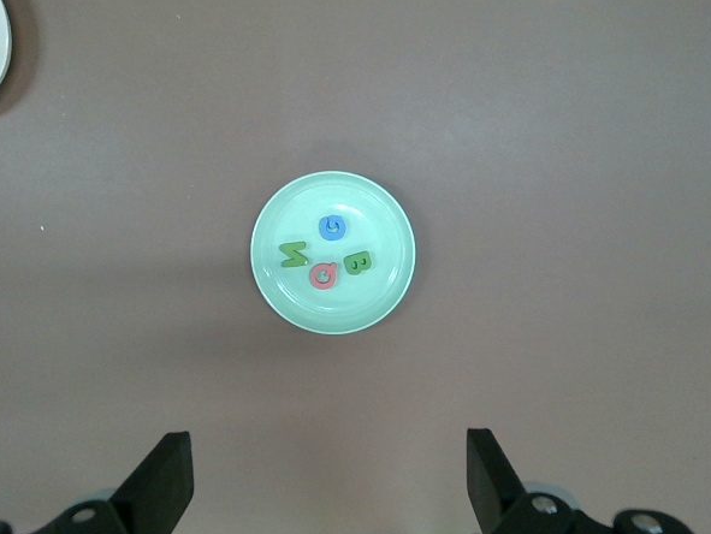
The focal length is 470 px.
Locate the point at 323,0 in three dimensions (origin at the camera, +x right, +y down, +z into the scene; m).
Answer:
(-0.038, -0.310, 0.540)

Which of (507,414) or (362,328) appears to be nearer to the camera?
(362,328)

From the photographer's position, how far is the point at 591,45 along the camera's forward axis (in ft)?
1.768

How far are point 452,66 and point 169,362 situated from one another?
52.0 cm

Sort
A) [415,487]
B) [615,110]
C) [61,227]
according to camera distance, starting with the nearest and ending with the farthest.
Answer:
[615,110] < [61,227] < [415,487]

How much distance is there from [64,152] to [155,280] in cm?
19.3

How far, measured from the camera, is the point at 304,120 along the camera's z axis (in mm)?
563

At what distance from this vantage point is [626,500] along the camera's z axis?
635mm

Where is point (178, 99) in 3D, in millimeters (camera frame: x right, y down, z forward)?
(-214, -203, 563)

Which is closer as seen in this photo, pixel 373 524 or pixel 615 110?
pixel 615 110

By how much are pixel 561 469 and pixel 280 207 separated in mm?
516

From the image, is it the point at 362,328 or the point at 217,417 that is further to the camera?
the point at 217,417

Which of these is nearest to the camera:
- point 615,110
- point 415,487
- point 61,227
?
point 615,110

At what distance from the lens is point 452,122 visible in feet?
1.830

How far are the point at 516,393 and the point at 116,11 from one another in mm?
688

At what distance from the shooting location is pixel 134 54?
0.556 metres

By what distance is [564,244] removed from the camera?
0.578 meters

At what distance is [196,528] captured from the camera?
663 millimetres

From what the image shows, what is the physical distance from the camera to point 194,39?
0.551 meters

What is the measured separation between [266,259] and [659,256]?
0.493 metres

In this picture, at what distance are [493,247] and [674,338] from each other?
268 millimetres

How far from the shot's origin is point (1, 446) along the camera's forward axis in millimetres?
649

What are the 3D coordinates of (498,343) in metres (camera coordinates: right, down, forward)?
(0.186, 0.099, 0.602)
